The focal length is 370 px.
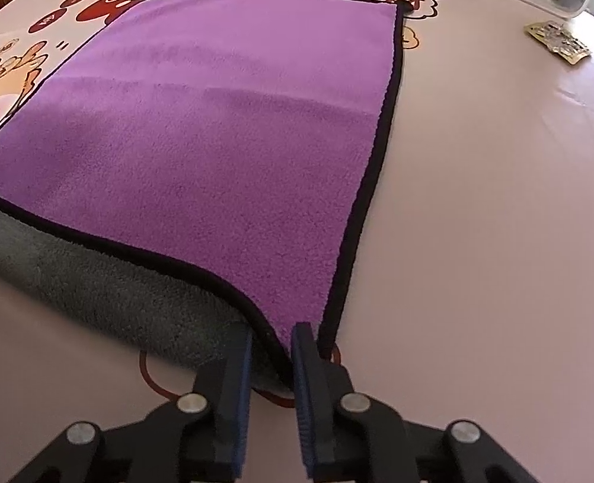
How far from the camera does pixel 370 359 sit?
144 mm

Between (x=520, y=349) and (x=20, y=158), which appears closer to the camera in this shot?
(x=520, y=349)

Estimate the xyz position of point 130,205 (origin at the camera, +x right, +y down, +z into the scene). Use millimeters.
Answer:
(-88, -19, 177)

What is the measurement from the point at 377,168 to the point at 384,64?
105mm

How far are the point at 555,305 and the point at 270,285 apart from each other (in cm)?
14.9

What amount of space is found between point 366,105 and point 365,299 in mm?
126

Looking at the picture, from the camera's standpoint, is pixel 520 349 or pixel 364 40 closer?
pixel 520 349

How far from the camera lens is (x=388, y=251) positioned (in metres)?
0.17

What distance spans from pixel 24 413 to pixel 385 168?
229mm

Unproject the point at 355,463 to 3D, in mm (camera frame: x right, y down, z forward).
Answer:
(13, 46, 65)

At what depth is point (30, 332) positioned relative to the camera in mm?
144

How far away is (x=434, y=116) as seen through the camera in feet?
0.71

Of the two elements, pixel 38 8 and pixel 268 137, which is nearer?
pixel 268 137

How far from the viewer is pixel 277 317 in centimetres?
14.9

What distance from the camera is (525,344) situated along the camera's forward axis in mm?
144

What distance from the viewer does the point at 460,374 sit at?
0.457 feet

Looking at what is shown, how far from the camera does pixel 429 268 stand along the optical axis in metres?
0.16
